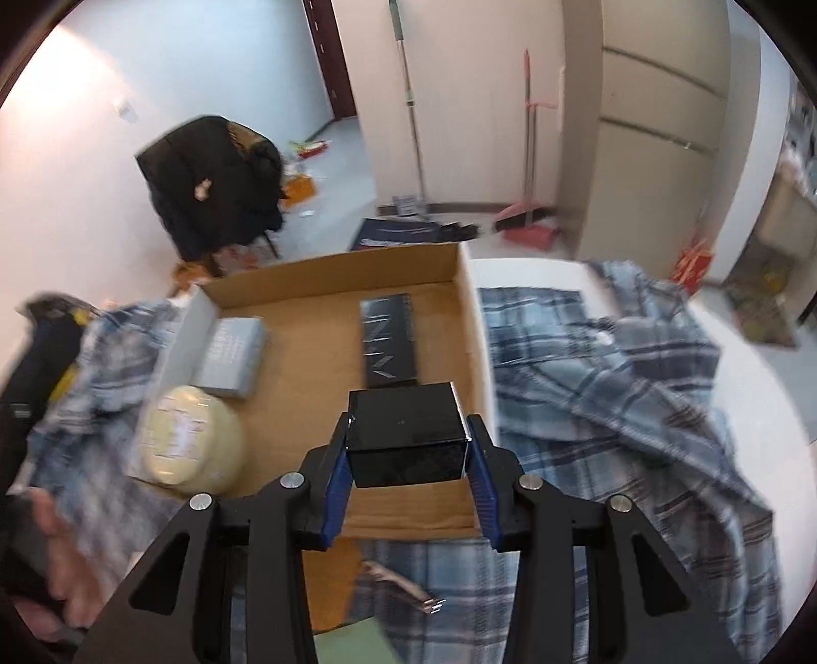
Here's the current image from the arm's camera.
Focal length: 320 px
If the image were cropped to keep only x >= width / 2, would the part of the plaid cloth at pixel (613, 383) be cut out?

no

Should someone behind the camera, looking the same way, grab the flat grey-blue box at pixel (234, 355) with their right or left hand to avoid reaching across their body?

left

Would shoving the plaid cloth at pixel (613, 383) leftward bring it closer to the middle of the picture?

yes

